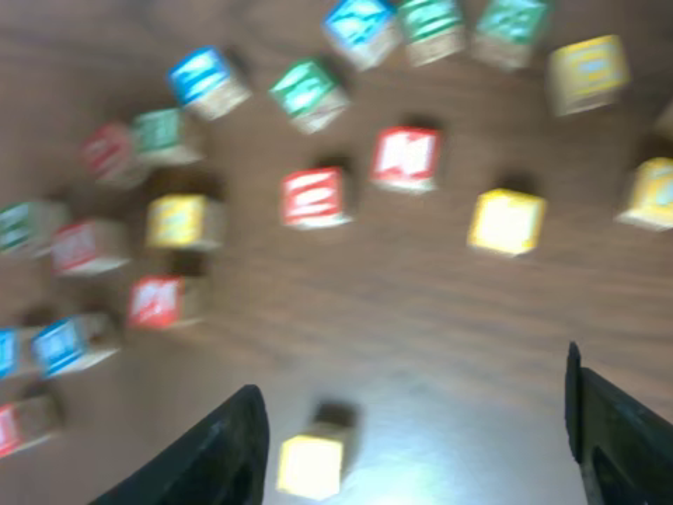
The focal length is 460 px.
1. To center the yellow block at pixel (313, 463) on the gripper's axis, what sideways and vertical motion is required, in mm?
Translate 54 millimeters left and 152 millimeters down.
2. Give the along-axis distance from the fingertip plane to the yellow block at pixel (313, 463). Report lengths in mm.
Roughly 117 millimeters.
